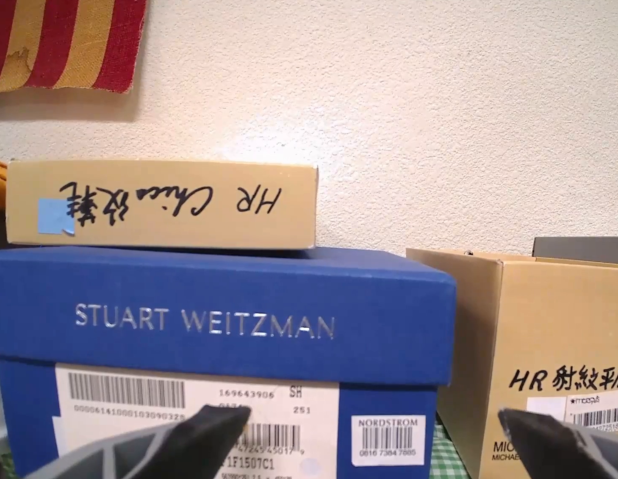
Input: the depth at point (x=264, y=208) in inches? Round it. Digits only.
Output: 8
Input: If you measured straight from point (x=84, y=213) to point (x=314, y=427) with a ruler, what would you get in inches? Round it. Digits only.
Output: 6
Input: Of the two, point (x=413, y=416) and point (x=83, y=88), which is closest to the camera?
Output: point (x=413, y=416)
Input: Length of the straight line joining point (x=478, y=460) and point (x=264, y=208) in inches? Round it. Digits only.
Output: 6
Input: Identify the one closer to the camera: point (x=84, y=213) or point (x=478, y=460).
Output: point (x=478, y=460)
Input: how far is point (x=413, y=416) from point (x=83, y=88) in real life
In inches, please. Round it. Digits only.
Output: 21
